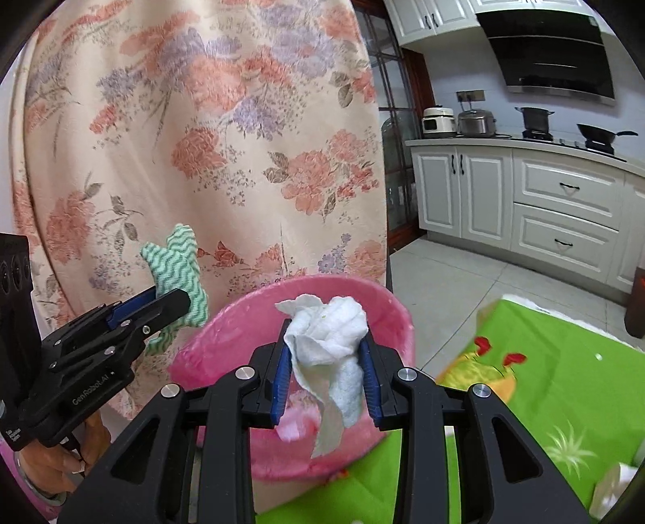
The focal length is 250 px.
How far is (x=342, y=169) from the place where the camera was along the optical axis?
1.455ft

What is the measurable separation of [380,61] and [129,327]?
219.2 cm

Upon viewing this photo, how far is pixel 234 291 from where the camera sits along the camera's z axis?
1.232 ft

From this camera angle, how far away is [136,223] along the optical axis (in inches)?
11.02

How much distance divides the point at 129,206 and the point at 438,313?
128.6cm

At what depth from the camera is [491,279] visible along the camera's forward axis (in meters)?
1.258

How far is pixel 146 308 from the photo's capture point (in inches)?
4.82

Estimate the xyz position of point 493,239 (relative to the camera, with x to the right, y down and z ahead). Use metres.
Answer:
(1.101, -0.175, 1.339)

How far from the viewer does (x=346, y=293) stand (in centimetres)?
31.2

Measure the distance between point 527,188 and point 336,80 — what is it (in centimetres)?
128.4

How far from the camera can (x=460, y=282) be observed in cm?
132.4

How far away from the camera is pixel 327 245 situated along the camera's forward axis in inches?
18.34

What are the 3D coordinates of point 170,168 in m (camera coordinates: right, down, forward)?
(-0.216, -0.138, 0.282)

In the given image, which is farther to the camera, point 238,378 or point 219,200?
point 219,200

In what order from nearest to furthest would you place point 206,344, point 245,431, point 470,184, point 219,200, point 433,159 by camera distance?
point 245,431 → point 206,344 → point 219,200 → point 470,184 → point 433,159

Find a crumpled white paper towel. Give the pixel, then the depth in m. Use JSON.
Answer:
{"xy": [327, 335], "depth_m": 0.104}

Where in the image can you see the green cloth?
(564,383)

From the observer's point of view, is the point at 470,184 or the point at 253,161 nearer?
the point at 253,161

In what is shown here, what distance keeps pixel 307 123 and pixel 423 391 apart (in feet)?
1.388
